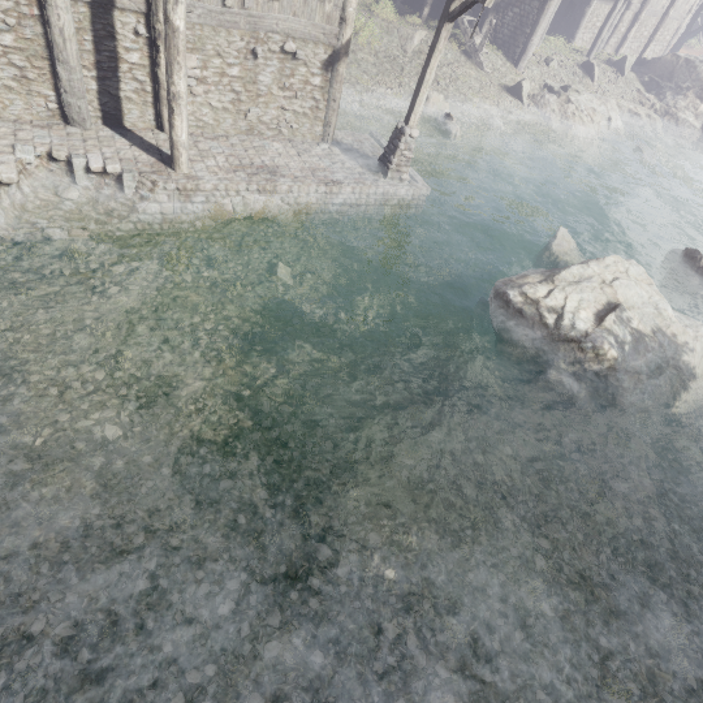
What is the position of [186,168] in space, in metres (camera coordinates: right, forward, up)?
(-4.11, 10.38, 4.57)

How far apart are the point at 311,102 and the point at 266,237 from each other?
490 cm

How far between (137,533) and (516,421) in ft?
25.1

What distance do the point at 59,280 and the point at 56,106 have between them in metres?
4.69

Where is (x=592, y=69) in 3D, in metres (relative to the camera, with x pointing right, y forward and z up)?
(14.10, 24.21, 16.45)

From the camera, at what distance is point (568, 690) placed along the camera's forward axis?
601 cm

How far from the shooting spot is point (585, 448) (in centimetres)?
930

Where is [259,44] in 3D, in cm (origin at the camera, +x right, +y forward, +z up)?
(-245, 1106, 818)

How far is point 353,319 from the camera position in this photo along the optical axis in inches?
402

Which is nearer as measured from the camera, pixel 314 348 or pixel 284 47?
pixel 314 348

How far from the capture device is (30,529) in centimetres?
595

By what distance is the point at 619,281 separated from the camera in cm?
1121

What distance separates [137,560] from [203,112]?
446 inches

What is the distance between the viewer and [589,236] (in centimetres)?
1614

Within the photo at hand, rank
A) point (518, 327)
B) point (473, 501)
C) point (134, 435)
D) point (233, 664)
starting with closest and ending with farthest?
point (233, 664)
point (134, 435)
point (473, 501)
point (518, 327)

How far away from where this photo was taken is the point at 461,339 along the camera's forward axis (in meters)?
10.8

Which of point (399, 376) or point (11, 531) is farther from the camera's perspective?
point (399, 376)

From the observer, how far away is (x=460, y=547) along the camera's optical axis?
23.4 feet

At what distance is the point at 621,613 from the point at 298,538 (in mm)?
5502

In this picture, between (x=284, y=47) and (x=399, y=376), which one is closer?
(x=399, y=376)

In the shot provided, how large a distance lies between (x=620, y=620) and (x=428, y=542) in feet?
10.9

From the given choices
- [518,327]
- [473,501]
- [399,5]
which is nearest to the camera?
[473,501]

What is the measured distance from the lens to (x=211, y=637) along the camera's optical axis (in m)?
5.58
